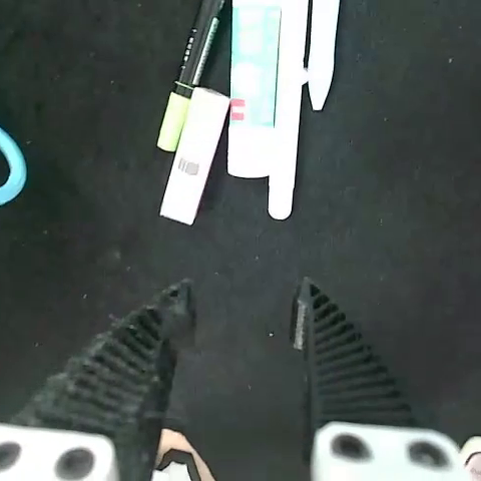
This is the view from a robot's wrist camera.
Operator: I'm curious how wide the white eraser is. Answer in cm.
Robot: Around 1.7 centimeters, I'd say.
Operator: What is the depth value of the teal-labelled tube (cm)?
Robot: That's 20.2 centimeters.
Operator: I'd like the real length of the white eraser, please. Answer in cm.
Robot: It comes to about 6.3 centimeters.
Operator: Camera-to-white pen at (x=300, y=99) range (cm)?
Robot: 21.1 centimeters from the camera.
Operator: The white eraser is how far from the camera (cm)?
Robot: Roughly 21.0 centimeters.
